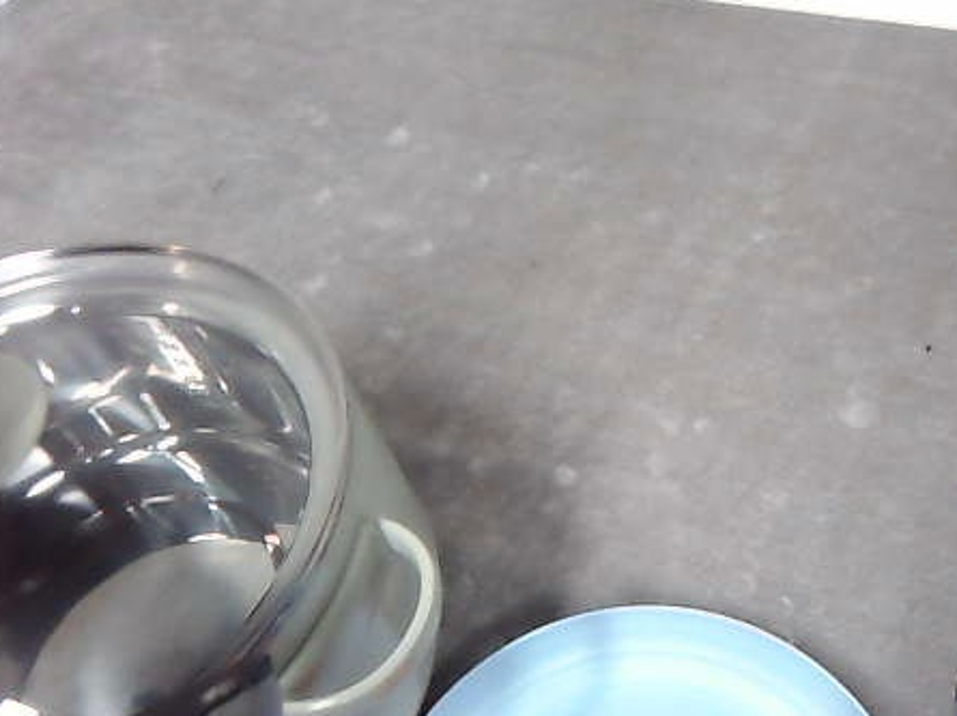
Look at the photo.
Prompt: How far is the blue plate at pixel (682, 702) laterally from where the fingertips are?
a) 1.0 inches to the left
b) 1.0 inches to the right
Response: b) 1.0 inches to the right

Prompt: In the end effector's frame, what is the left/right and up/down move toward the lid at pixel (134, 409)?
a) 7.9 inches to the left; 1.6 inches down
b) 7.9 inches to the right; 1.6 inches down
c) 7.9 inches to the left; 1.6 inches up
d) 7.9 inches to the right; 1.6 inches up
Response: a) 7.9 inches to the left; 1.6 inches down

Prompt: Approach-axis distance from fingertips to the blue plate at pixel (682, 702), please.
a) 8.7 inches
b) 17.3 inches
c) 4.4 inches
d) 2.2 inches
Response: a) 8.7 inches

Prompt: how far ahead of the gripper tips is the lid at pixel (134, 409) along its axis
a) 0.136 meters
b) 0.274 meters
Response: b) 0.274 meters

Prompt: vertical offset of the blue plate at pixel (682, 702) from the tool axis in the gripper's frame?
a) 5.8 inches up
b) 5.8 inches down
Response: b) 5.8 inches down

